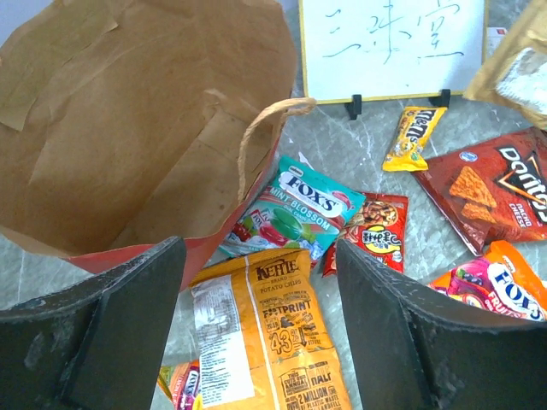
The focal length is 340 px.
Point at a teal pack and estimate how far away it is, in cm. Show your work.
Location: (304, 208)
Edge pixels: (257, 198), (328, 247)
Apparent size = sqrt((328 - 257)**2 + (247 - 198)**2) = 86 px
Physical size ~ 11.9 cm
Depth = focal length * physical size / apparent size = 340 * 11.9 / 86 = 47.0 cm
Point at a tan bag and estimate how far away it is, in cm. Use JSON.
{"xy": [132, 98], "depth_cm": 40.2}
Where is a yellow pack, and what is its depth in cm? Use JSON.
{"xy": [419, 121], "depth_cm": 51.6}
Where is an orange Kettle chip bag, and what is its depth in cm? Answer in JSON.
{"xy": [268, 356], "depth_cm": 39.5}
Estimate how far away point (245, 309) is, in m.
0.421
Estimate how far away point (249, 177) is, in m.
0.512
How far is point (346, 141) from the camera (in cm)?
54.2
